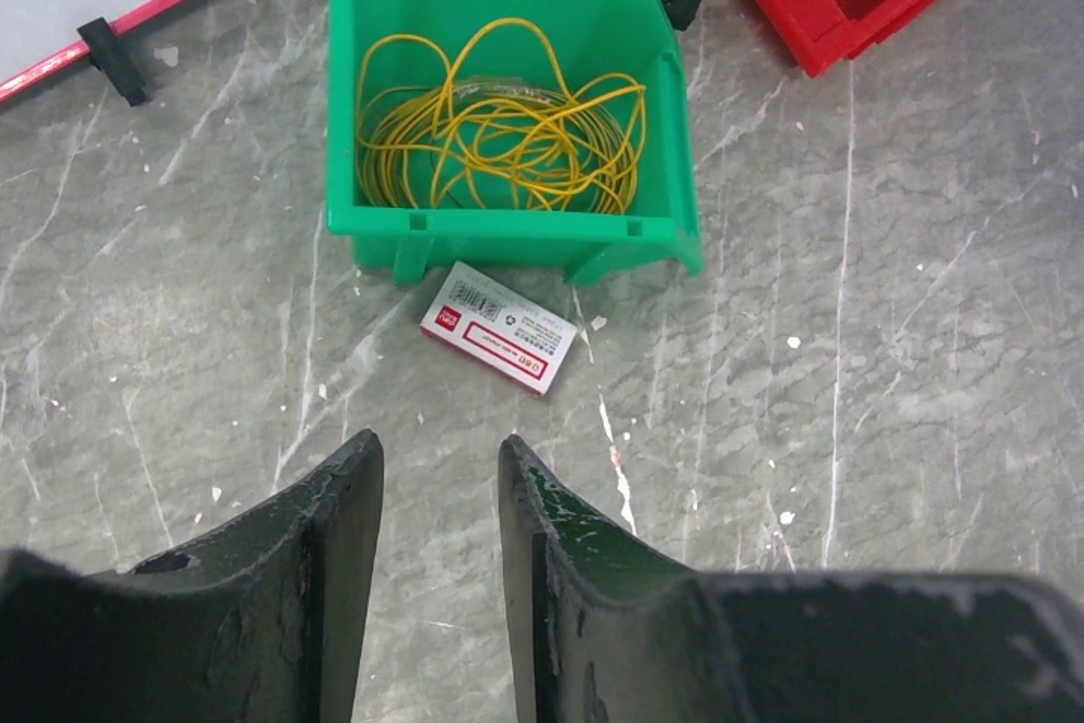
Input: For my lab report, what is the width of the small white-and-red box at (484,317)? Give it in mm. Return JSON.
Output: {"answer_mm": 36}
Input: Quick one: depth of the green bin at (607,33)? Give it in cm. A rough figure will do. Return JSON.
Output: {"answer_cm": 31}
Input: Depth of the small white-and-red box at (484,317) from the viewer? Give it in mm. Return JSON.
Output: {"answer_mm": 315}
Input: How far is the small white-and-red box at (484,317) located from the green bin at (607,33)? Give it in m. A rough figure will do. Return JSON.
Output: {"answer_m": 0.15}
